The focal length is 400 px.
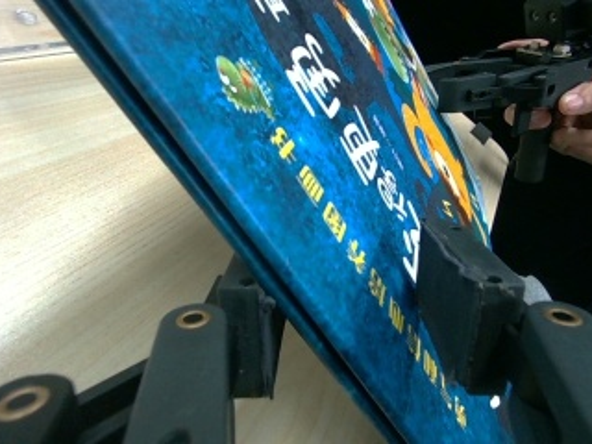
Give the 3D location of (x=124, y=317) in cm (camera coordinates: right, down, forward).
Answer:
(-5.9, 3.3, 14.4)

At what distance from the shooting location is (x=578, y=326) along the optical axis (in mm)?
61

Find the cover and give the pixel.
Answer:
[326, 111]

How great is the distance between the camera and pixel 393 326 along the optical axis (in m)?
0.09

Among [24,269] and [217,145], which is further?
[24,269]

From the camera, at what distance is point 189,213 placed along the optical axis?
18.5 centimetres

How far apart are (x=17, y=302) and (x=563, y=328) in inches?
5.81

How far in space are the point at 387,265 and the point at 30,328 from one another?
11.1 centimetres

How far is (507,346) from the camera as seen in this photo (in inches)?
2.71

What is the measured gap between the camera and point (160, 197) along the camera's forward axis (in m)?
0.18

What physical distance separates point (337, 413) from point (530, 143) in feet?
0.94

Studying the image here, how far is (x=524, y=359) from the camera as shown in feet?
0.21

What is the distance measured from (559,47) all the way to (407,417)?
310 millimetres

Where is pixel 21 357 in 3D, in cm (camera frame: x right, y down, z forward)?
(-8.1, 4.0, 12.2)

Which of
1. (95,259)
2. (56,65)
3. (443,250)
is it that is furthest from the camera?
(56,65)

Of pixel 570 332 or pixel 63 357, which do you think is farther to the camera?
pixel 63 357

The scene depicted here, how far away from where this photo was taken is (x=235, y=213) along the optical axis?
6.3cm

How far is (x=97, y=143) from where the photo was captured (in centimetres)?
18.4
